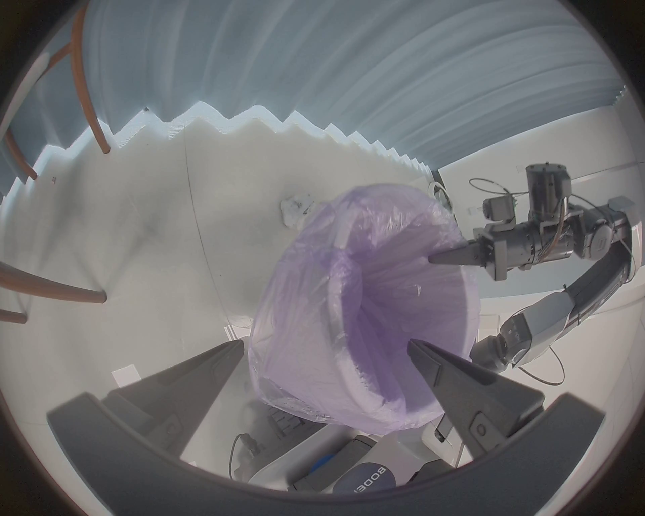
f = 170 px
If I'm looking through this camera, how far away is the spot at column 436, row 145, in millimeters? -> about 1043 millimeters
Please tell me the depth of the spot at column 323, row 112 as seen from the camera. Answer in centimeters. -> about 64.5 centimeters
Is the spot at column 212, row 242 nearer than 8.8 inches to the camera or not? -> no
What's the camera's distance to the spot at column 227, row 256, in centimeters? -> about 44.4 centimeters
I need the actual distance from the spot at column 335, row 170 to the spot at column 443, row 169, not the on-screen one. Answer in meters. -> about 1.580 meters
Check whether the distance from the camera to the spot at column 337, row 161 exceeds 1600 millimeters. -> no
